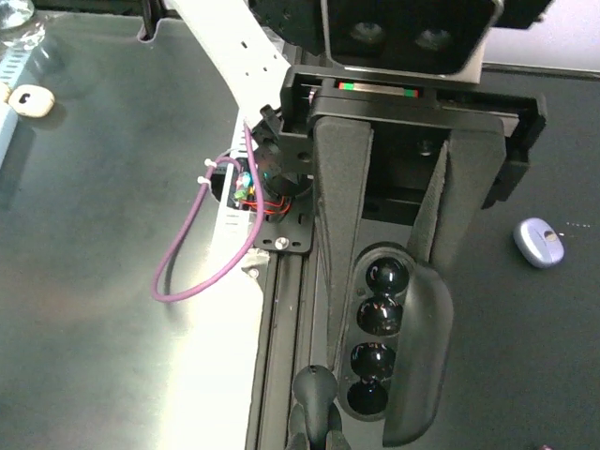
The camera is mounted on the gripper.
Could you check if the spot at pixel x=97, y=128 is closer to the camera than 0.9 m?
yes
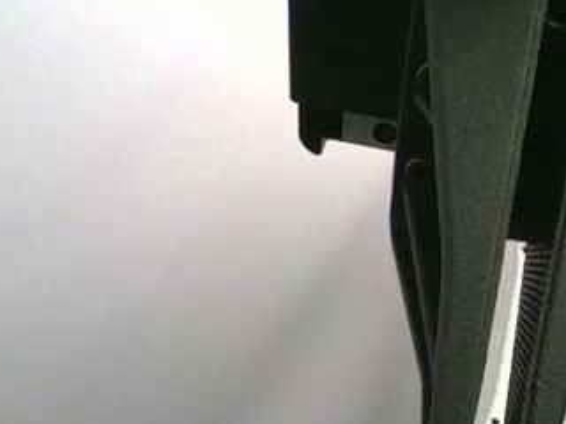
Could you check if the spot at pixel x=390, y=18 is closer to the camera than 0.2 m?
yes
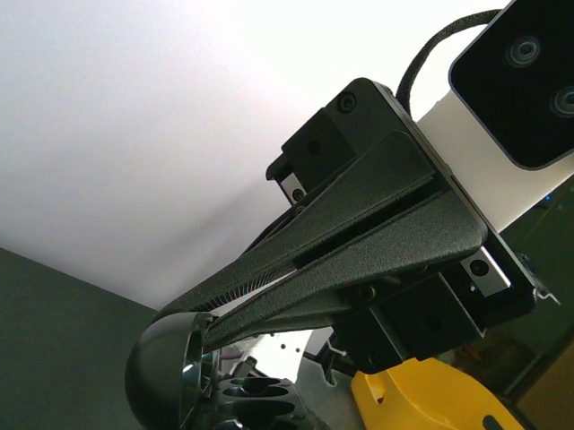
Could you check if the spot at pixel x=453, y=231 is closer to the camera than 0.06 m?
no
